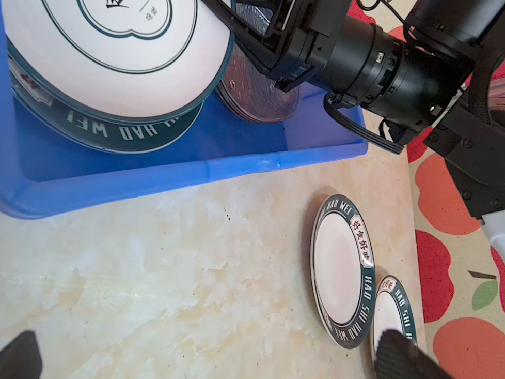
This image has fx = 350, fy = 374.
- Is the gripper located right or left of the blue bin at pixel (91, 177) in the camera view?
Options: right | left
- right
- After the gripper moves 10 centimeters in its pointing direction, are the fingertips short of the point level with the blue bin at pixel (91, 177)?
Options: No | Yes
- No
